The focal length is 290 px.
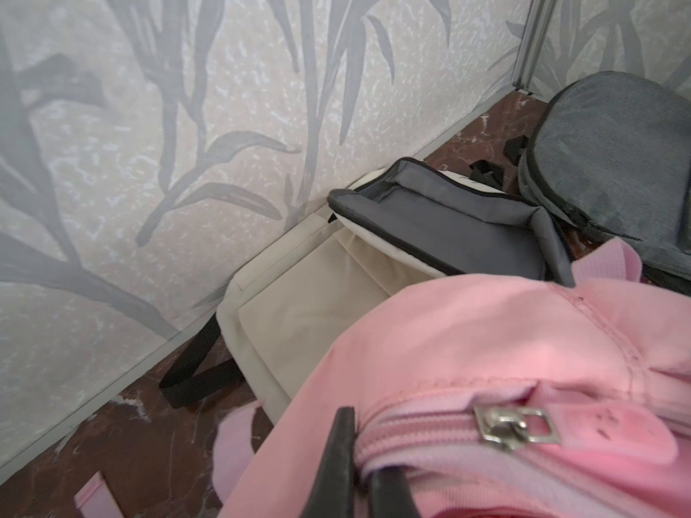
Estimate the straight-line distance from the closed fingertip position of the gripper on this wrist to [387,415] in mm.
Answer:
24

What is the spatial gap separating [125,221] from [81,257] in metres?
0.05

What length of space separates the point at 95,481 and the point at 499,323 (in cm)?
44.2

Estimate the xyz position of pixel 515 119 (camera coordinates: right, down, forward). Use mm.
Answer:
(323, -248, 529)

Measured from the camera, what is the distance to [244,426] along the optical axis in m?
0.33

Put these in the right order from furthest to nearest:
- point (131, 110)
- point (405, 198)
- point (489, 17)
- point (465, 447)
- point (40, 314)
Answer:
point (489, 17) → point (405, 198) → point (40, 314) → point (131, 110) → point (465, 447)

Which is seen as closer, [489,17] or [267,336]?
[267,336]

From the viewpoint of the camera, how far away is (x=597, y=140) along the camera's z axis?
40.4 centimetres

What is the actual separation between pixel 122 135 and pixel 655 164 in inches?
25.79

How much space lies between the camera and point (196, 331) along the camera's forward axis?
42.4 cm

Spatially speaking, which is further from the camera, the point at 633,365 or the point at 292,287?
the point at 292,287

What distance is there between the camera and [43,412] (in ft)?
1.20

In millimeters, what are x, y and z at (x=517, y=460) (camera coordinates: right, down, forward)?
(40, 44, 65)

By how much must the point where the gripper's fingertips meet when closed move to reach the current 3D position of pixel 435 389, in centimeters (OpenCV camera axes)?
(1.8, -1.8, -2.0)

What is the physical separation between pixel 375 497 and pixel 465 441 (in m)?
0.02

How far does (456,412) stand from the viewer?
74 mm

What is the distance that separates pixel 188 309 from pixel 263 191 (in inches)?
7.40

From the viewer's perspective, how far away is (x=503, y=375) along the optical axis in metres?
0.08

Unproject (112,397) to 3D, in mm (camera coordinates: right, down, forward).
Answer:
(-290, 162, 382)

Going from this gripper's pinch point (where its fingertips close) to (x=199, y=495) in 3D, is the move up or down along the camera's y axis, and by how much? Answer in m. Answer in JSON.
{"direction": "down", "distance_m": 0.173}

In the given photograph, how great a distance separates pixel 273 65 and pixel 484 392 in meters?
0.35

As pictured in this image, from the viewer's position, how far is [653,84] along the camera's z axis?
1.351ft

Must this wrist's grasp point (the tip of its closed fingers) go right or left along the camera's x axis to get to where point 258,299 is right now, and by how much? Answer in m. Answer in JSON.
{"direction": "left", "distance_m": 0.112}

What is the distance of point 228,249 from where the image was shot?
40.7 centimetres

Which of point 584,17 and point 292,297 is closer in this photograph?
point 292,297

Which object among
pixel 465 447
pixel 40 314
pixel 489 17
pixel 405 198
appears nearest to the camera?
pixel 465 447

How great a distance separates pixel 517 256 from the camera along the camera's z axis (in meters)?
0.35
